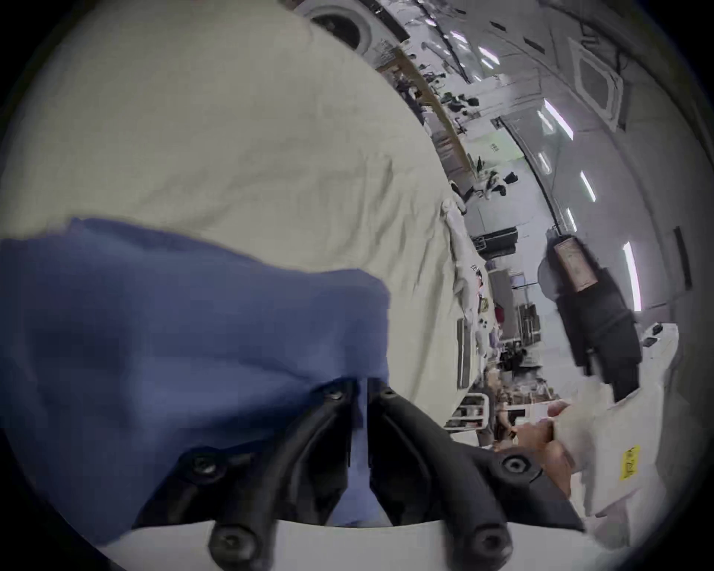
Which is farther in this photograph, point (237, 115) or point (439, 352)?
point (439, 352)

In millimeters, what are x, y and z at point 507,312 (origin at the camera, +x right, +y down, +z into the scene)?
(2359, 410, 2783)

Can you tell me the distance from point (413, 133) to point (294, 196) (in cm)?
58.2

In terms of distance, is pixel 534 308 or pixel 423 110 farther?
pixel 534 308

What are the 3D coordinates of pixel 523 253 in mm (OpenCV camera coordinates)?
(6378, -1256, 6468)

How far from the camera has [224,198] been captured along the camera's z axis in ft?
0.349

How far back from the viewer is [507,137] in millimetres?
3342

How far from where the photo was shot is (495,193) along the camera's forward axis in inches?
131.55

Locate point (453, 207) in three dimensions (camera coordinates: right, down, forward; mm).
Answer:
(274, -223, 537)

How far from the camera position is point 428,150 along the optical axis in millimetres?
645

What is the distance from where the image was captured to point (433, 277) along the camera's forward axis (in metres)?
0.346

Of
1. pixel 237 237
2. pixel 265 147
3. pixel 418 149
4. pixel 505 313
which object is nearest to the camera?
pixel 237 237

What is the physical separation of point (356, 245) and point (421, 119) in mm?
4388

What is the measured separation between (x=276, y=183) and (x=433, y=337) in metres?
0.293

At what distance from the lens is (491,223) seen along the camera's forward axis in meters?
4.063

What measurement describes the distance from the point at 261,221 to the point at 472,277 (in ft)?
1.537

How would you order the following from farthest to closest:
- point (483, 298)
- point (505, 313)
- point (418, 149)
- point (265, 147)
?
point (505, 313) → point (483, 298) → point (418, 149) → point (265, 147)

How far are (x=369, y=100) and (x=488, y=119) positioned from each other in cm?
728.8

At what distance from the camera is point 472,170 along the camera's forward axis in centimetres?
183.7

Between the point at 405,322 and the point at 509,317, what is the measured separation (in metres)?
3.452

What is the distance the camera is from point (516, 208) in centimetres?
388.1

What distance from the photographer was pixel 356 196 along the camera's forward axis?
215 mm

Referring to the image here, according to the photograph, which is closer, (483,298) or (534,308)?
(483,298)
